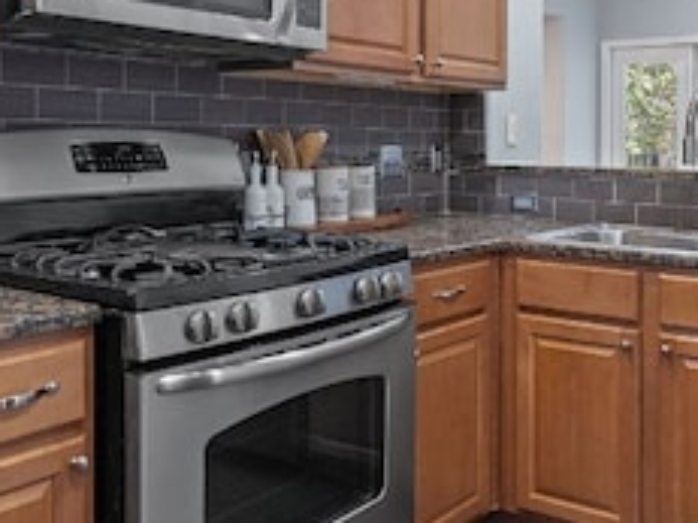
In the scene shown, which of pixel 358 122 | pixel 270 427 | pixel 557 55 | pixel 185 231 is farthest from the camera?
pixel 557 55

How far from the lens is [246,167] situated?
8.59 ft

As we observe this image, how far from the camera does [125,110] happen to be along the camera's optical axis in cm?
239

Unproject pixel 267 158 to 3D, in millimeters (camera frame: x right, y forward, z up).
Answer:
(-223, 2716, 306)

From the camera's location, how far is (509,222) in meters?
3.06

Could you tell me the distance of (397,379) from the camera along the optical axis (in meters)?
2.17

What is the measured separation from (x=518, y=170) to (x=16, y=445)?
2.09 meters

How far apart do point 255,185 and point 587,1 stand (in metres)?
5.75

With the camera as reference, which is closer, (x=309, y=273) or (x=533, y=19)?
(x=309, y=273)

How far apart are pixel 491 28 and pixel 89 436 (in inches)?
78.7

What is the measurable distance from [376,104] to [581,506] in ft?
4.75

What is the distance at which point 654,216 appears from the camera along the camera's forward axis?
292 centimetres

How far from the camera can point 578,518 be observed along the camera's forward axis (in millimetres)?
2546

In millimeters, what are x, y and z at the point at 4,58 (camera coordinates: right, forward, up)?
(-759, 2163, 464)

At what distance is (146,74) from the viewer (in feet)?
7.97

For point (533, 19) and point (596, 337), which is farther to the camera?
point (533, 19)

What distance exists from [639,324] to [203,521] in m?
1.21

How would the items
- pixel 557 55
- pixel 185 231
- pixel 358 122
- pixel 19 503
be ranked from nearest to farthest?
1. pixel 19 503
2. pixel 185 231
3. pixel 358 122
4. pixel 557 55

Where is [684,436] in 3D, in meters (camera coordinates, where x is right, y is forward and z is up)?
(0.86, 2.32, -0.44)

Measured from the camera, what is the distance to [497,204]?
3.31 metres

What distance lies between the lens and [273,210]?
262 centimetres

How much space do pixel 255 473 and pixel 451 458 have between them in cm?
80
